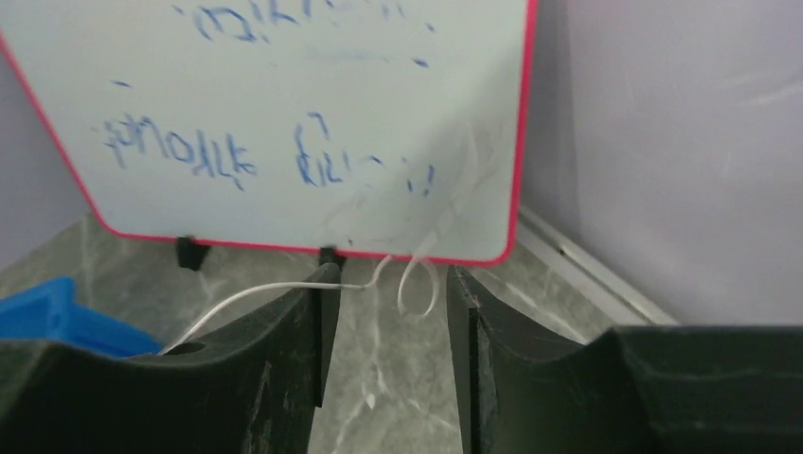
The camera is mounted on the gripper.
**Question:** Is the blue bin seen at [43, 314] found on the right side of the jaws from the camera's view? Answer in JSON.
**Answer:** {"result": false}

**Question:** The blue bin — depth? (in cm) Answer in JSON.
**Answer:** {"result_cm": 31.1}

